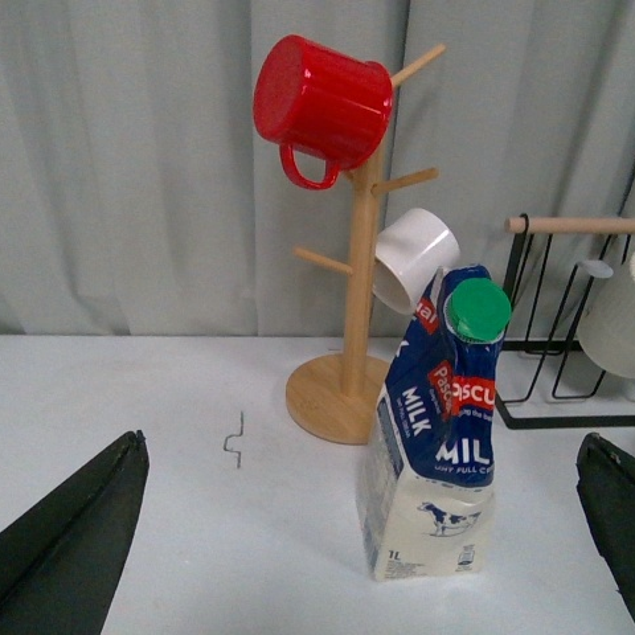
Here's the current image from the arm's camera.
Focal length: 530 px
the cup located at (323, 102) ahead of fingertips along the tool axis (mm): 264
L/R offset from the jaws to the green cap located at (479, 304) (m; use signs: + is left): -0.077
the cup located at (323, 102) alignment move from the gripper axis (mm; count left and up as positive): (-3, 27)
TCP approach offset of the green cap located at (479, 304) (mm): 150
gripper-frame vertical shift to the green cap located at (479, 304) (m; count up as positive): -0.050
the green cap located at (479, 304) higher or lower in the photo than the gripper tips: higher
